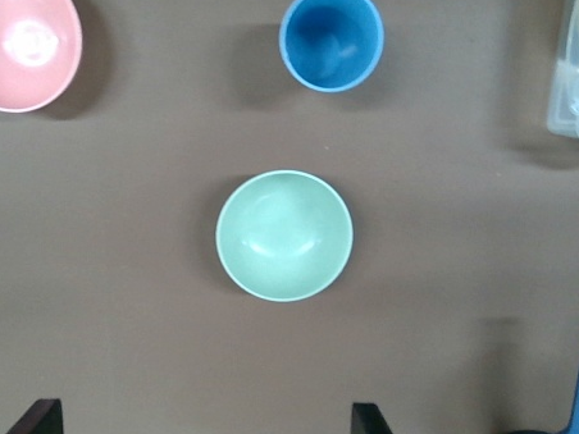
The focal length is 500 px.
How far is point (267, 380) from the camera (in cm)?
59.2
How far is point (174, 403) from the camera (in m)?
0.599
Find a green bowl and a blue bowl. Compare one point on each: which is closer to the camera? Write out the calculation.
Green bowl: pixel (285, 224), depth ~ 54.0 cm
Blue bowl: pixel (331, 26), depth ~ 47.0 cm
Compare the depths: 47.0 < 54.0
Answer: blue bowl
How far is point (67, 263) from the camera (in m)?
0.555
